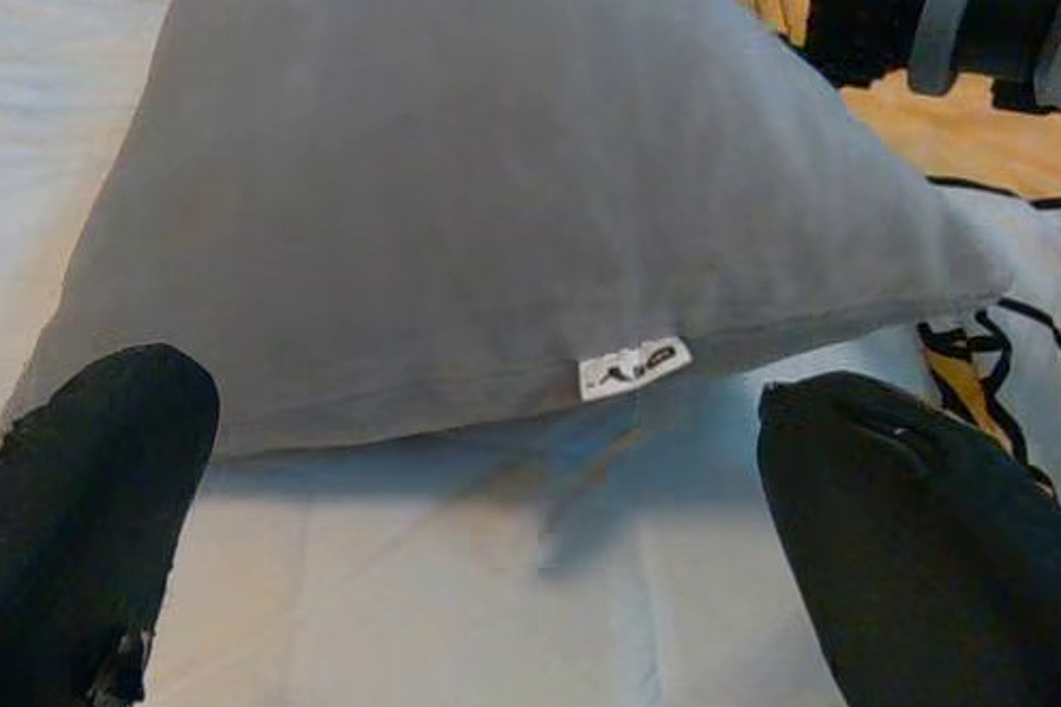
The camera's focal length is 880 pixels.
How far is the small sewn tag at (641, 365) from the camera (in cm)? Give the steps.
Real span ≈ 3.0 cm
Endpoints: (580, 384), (689, 351)
Span in pixels = √((689 - 580)² + (384 - 351)²) = 114 px
Distance = focal length · real span / span in pixels = 880 · 3.0 / 114 = 23.2 cm
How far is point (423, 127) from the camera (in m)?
0.241
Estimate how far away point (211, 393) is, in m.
0.103
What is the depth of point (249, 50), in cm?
27.8
